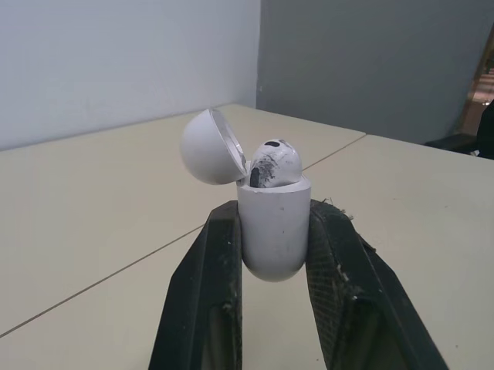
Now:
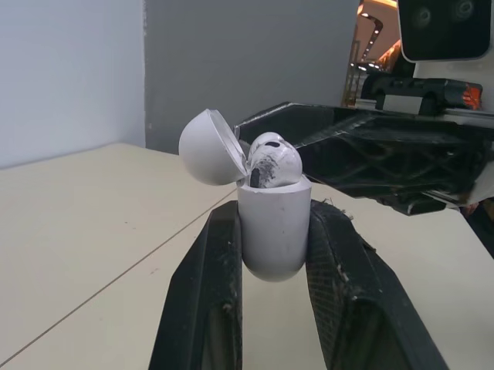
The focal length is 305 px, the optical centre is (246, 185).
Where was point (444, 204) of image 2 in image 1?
out of view
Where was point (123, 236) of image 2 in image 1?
hidden
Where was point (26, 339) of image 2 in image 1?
[166, 238]
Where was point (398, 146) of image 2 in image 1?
moved
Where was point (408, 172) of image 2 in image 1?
moved
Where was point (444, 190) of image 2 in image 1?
out of view
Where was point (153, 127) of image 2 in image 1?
[263, 89]
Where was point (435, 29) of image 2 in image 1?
out of view
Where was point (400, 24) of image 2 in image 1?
out of view
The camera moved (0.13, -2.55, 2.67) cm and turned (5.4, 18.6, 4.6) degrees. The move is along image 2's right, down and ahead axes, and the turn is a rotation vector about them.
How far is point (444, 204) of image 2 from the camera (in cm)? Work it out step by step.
Match in image 1: out of view, so can't triangulate
Estimated depth ≈ 12.1 cm
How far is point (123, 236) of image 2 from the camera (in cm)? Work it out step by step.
Match in image 1: hidden, so can't triangulate
Estimated depth ≈ 35.3 cm
